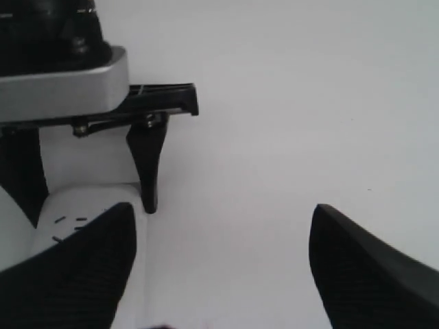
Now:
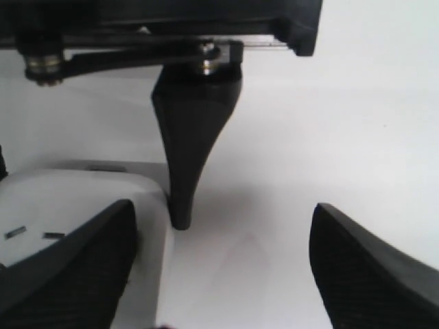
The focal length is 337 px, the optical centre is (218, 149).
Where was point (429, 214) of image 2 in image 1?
[285, 206]
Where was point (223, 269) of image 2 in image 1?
[175, 248]
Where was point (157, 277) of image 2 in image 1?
[137, 245]
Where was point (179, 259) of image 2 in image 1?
[150, 245]
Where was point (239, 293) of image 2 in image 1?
[184, 259]
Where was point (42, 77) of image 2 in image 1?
moved
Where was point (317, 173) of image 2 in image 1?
[223, 191]
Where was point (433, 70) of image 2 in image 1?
[283, 130]
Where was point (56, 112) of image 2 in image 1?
[77, 175]
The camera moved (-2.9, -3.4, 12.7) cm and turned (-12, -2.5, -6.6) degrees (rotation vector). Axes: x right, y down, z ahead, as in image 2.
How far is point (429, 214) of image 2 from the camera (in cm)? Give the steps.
In image 1: (285, 206)
Lens distortion: small
With the camera's turn undone = (285, 206) rotated by (12, 2.5, 6.6) degrees = (296, 143)
Shift in x = 296 - 429 = -133 px
Pixels from centre = 296 - 218 = 78 px
Depth = (focal length * move right - pixels from centre * move ahead) / shift = (337 * (-2.9) - 78 * 12.7) / (-133) = (-977.3 - 990.6) / (-133) = -1967.9 / (-133) = 14.8 cm
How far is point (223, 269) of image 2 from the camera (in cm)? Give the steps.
In image 1: (175, 248)
Lens distortion: small
With the camera's turn undone = (175, 248) rotated by (12, 2.5, 6.6) degrees = (185, 170)
Shift in y = 170 - 269 = -99 px
Pixels from centre = 170 - 149 = 21 px
Depth = (focal length * move down - pixels from centre * move ahead) / shift = (337 * (-3.4) - 21 * 12.7) / (-99) = (-1145.8 - 266.7) / (-99) = -1412.5 / (-99) = 14.3 cm
